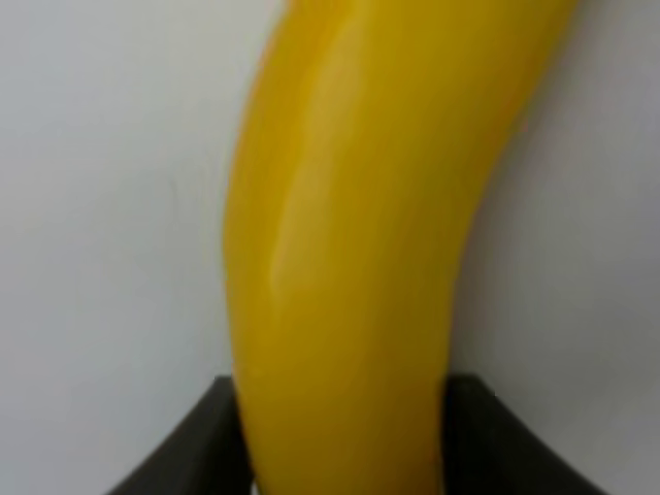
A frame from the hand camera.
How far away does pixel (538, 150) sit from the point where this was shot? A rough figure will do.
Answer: It's roughly 12 centimetres from the lens.
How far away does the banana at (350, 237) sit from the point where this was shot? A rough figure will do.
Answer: It's roughly 9 centimetres from the lens.
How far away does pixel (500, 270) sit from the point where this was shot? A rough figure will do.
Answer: It's roughly 13 centimetres from the lens.
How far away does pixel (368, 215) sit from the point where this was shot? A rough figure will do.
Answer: It's roughly 9 centimetres from the lens.
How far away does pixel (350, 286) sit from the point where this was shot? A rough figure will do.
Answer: It's roughly 9 centimetres from the lens.
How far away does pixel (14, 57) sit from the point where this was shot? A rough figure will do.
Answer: It's roughly 11 centimetres from the lens.
